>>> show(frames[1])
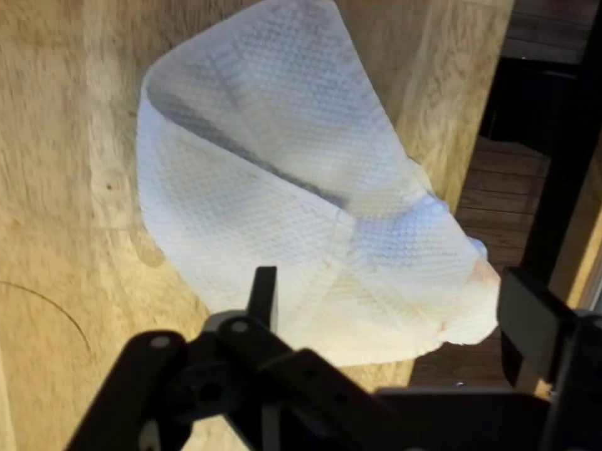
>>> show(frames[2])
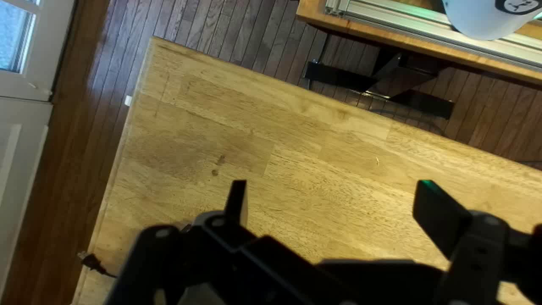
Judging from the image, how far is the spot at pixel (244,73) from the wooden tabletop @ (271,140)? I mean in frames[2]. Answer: about 0.131 metres
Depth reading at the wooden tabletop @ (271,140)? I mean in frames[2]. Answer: about 0.563 metres
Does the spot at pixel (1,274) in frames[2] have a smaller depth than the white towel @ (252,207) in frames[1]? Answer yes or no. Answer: no
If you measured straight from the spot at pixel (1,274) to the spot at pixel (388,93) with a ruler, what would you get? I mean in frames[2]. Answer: about 2.451 metres
